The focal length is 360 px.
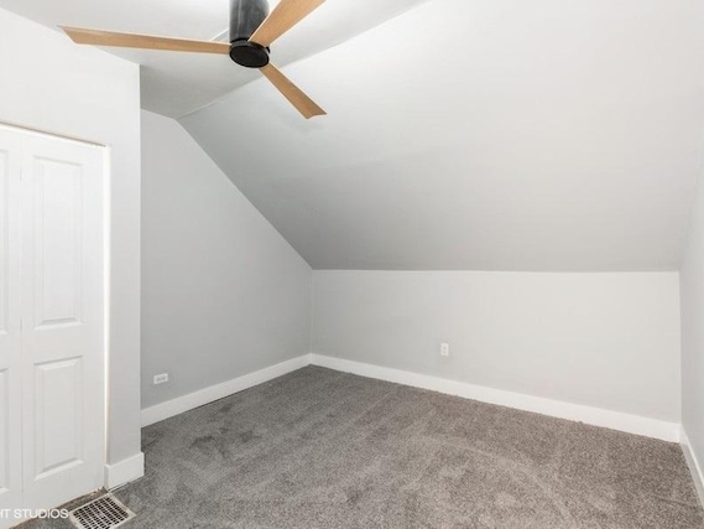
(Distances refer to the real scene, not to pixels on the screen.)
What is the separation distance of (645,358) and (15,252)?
4.00 m

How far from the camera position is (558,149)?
2.11m

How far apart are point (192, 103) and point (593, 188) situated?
2.84 m

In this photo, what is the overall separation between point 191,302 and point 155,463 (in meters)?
1.29

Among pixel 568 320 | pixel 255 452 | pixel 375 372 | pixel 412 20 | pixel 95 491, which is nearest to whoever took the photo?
pixel 412 20

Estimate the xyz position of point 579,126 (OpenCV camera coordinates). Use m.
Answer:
(1.23, -0.74, 1.95)

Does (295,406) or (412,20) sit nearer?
(412,20)

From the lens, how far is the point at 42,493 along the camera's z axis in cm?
190

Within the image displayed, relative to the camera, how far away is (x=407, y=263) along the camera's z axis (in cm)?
368

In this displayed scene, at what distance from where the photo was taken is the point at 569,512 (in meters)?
1.84

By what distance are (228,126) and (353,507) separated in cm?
277

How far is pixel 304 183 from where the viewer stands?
3200 millimetres

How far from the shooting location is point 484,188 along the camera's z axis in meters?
2.54

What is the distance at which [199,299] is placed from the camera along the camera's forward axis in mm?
3282

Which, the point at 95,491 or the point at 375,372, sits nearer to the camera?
the point at 95,491

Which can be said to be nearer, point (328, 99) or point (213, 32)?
point (213, 32)

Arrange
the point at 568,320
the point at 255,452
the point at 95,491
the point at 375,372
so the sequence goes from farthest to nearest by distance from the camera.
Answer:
1. the point at 375,372
2. the point at 568,320
3. the point at 255,452
4. the point at 95,491

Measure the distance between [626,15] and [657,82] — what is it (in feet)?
1.24

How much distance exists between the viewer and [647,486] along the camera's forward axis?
2024 millimetres

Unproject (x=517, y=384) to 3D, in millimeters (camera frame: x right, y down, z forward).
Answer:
(1455, 1052, 3170)

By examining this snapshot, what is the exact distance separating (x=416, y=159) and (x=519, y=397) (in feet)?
7.29

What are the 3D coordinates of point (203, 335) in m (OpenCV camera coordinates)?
(-1.34, 0.64, 3.31)

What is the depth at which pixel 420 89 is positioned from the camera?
82.2 inches
